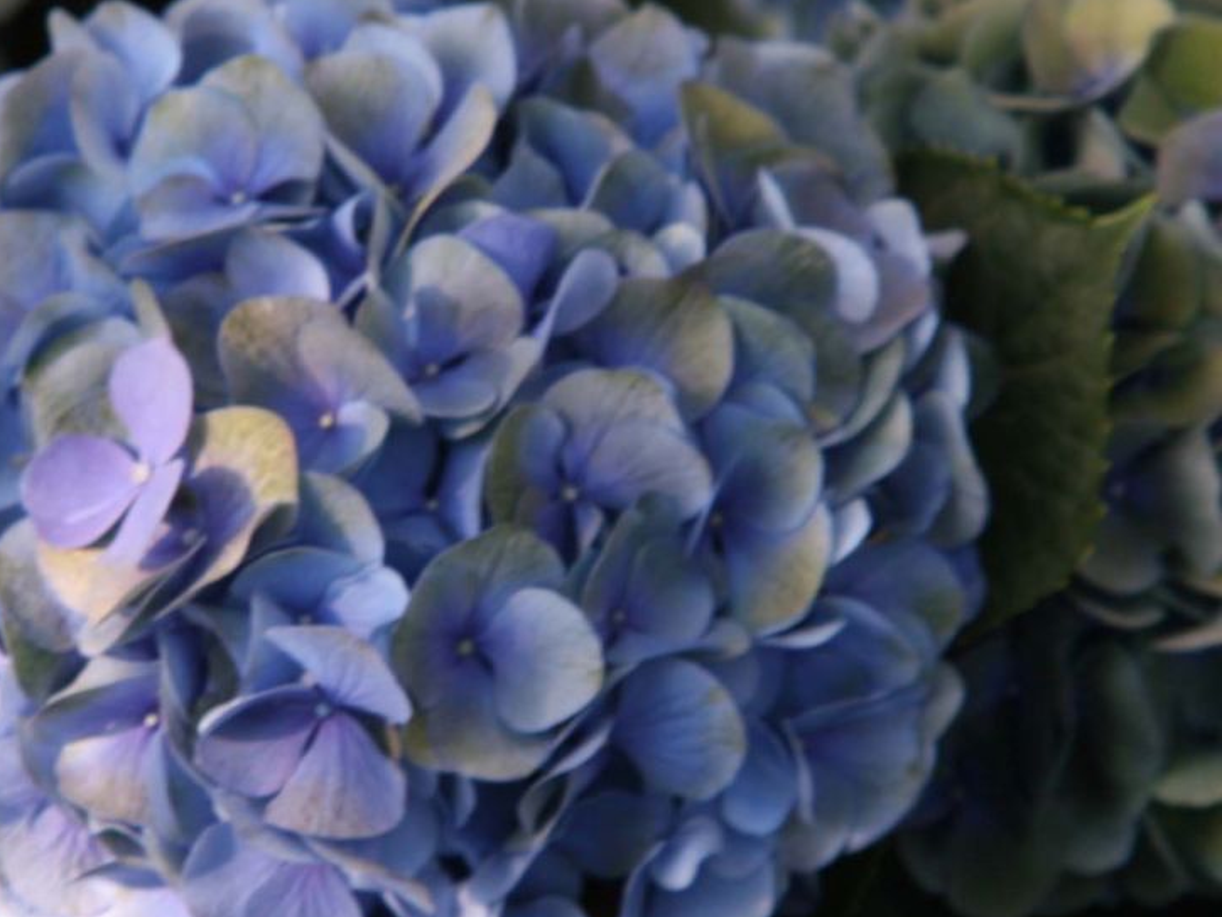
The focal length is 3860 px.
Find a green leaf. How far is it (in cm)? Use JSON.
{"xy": [1033, 360], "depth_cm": 56.1}
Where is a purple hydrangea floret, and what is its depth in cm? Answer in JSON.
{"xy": [356, 532], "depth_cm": 49.6}
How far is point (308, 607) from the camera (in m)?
0.500
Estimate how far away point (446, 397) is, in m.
0.508
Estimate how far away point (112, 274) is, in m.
0.526
